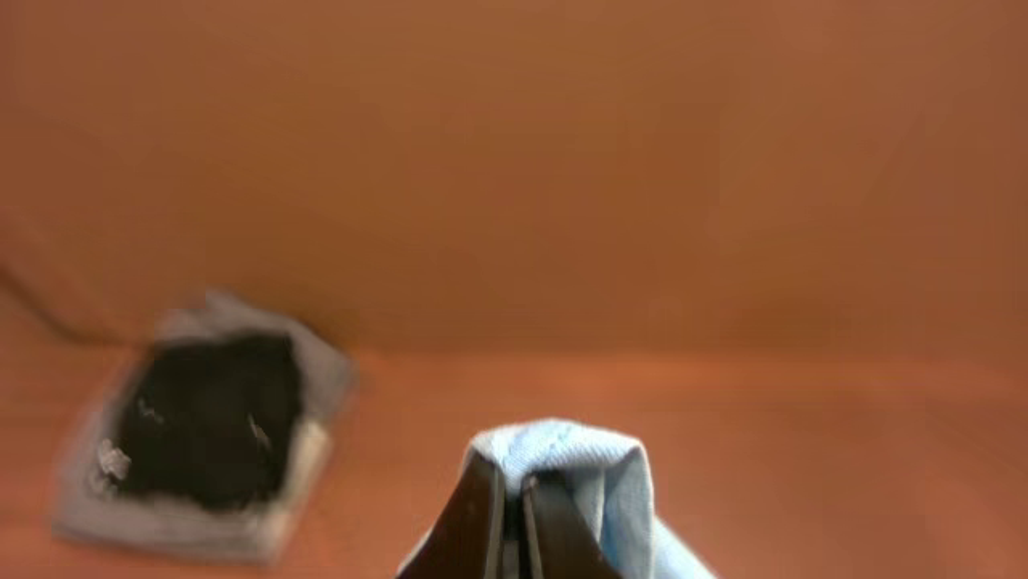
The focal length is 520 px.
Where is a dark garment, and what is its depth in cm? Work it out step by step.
Pixel: (216, 407)
Opposite edges: (208, 341), (208, 509)
Span in the image = 509 − 341 = 168 px
Real span ≈ 19.2 cm
Distance = focal length × real span / span in the image = 520 × 19.2 / 168 = 59.4 cm
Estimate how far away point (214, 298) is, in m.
0.678
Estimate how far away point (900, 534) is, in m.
0.616
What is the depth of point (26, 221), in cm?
62.4
